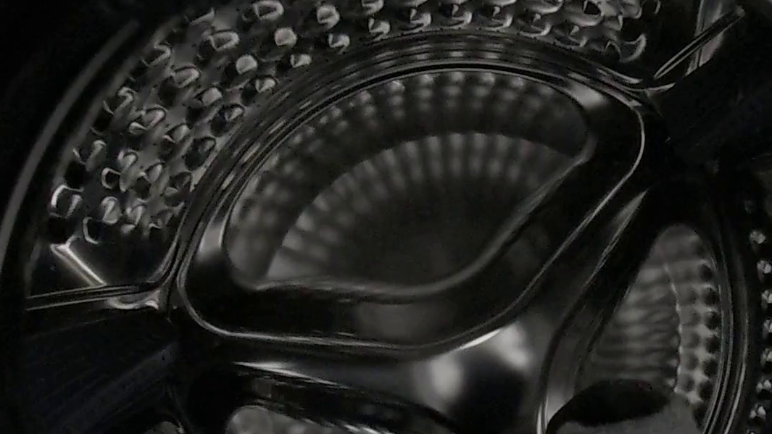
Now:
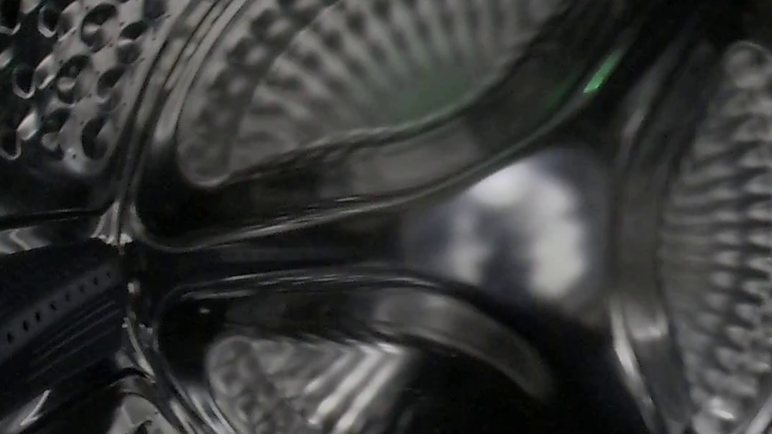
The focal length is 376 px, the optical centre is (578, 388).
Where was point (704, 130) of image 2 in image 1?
[631, 297]
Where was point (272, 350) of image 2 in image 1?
[288, 424]
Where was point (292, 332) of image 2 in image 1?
[307, 414]
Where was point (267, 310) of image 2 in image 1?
[287, 393]
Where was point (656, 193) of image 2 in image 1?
[585, 351]
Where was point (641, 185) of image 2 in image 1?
[574, 346]
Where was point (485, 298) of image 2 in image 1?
[456, 415]
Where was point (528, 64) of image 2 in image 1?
[505, 251]
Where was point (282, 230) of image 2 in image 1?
[310, 340]
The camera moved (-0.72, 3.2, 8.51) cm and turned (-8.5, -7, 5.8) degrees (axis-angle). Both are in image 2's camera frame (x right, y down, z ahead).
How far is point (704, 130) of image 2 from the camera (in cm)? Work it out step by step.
Same point in image 1: (631, 297)
Lens distortion: too large to triangulate
Depth by eye ~ 18.9 cm
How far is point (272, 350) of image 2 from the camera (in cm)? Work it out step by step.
Same point in image 1: (288, 424)
Lens distortion: too large to triangulate
Depth by eye ~ 18.4 cm
